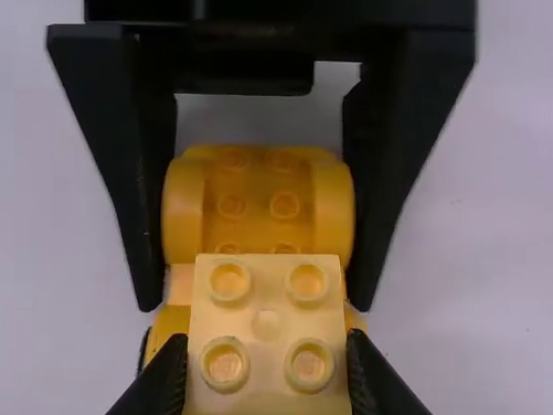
What's the camera depth reading for the pale yellow block @ <267, 414>?

About 3 in.

What's the camera depth reading for the spot at pixel <141, 67>?

About 4 in.

What's the camera depth reading for the spot at pixel <156, 221>?

About 5 in.

What's the camera depth reading for the spot at pixel <521, 341>?

About 6 in.

What's the camera depth reading for the spot at pixel <264, 166>?

About 5 in.

What's the camera depth reading for the spot at pixel <370, 170>?

About 5 in.

